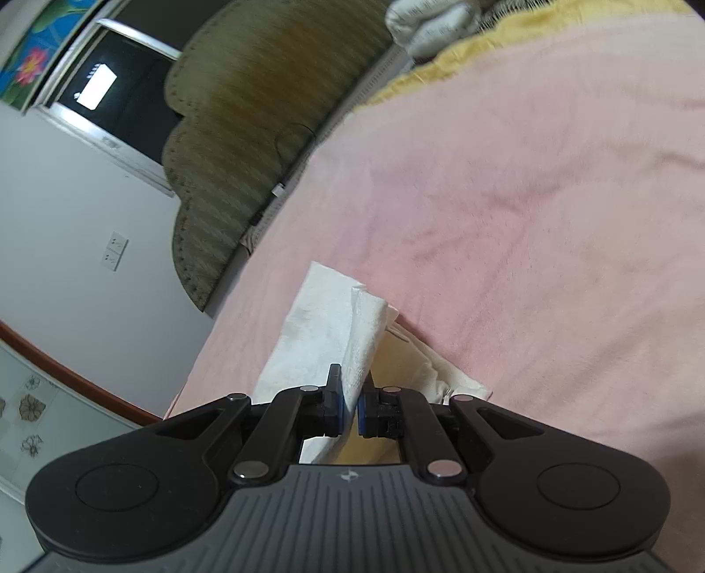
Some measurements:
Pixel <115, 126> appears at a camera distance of 1114 millimetres.
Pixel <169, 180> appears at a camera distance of 1220 millimetres.
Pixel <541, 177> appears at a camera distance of 160 millimetres.
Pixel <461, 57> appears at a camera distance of 357 millimetres.
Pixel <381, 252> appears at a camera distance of 265 millimetres.
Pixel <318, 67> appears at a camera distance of 1232 millimetres.
